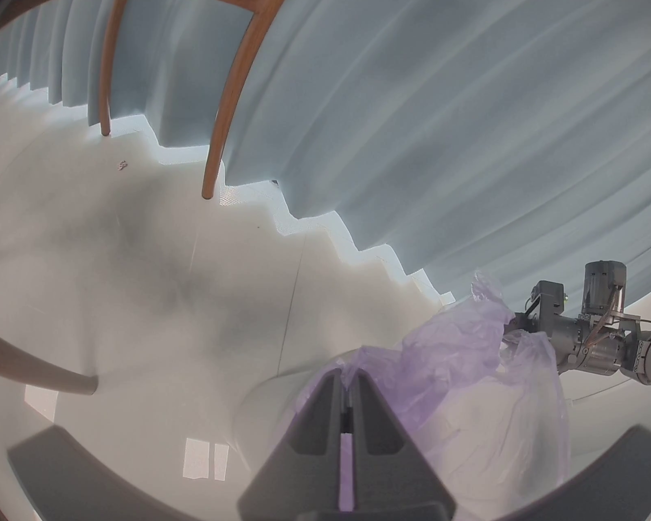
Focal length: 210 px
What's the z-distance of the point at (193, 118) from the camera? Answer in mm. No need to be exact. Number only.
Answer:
373
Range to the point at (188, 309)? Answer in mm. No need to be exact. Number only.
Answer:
329
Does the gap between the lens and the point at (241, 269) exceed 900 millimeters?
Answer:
No.
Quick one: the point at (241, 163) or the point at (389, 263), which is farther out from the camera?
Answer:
point at (389, 263)
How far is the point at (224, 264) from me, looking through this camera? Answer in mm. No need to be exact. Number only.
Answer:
405
